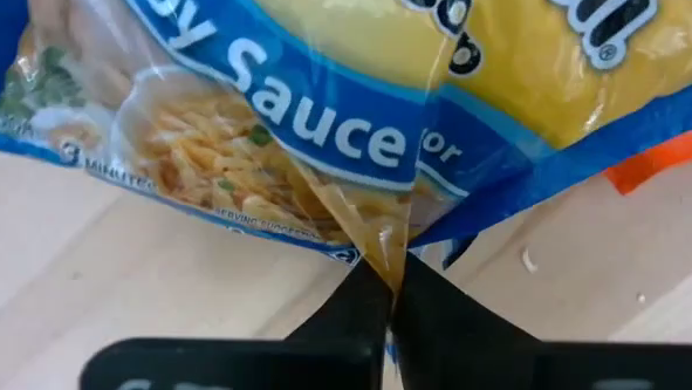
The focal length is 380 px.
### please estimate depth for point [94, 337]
About 5.0 inches.

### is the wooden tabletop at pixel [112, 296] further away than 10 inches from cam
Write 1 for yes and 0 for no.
0

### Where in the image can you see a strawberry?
This image doesn't seem to have a strawberry in it.

